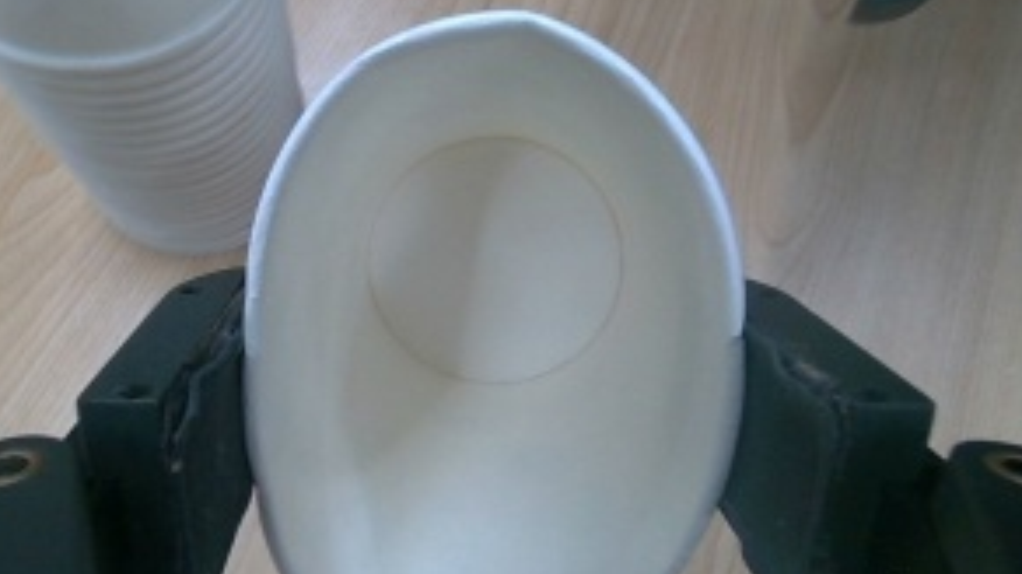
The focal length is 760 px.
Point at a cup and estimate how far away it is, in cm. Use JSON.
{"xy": [495, 355], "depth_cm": 15.3}
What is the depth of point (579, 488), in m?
0.114
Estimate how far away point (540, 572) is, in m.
0.101
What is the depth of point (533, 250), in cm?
14.2
